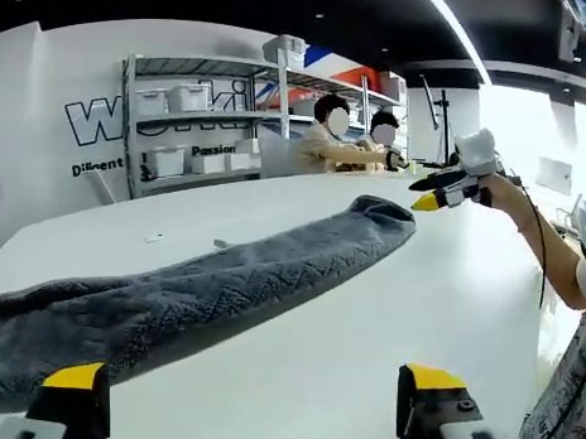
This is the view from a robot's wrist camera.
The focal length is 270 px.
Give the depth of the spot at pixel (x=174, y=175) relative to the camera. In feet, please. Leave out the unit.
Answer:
7.2
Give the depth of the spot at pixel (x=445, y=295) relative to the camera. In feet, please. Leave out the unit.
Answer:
0.9
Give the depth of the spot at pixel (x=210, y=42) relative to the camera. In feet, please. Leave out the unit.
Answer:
8.5
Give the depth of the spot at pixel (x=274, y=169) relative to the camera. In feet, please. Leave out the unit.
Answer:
6.8
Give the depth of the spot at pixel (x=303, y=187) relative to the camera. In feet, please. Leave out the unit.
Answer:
3.4
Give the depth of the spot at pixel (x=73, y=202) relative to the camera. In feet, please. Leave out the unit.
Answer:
6.3
